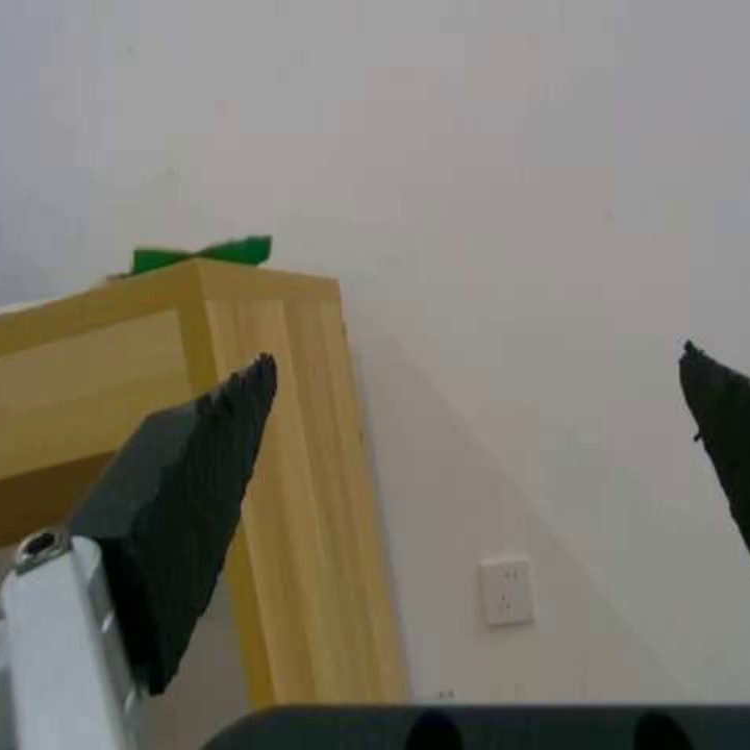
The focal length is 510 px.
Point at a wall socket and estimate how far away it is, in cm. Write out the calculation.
Pixel: (507, 576)
Endpoints: (482, 592), (533, 589)
Apparent span = √((533 - 482)² + (592 - 589)²) = 51 px
Actual span ≈ 8.7 cm
Distance from the camera = focal length × actual span / apparent span = 510 × 8.7 / 51 = 87.0 cm
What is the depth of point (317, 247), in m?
0.853
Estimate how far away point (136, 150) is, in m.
0.869
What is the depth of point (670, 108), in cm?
77.3
